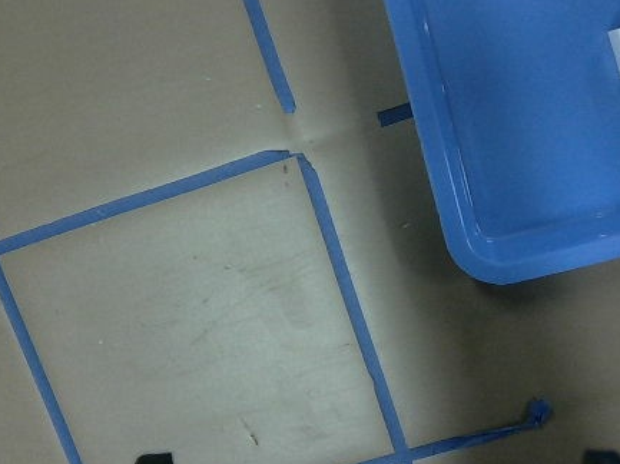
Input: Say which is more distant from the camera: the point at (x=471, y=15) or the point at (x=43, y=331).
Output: The point at (x=43, y=331)
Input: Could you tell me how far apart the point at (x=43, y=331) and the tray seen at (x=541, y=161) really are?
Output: Approx. 376 mm
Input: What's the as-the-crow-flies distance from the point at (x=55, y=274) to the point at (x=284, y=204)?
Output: Approx. 175 mm
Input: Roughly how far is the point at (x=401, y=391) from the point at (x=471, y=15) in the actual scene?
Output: Approx. 266 mm
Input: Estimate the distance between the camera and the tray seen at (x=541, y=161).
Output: Approx. 441 mm
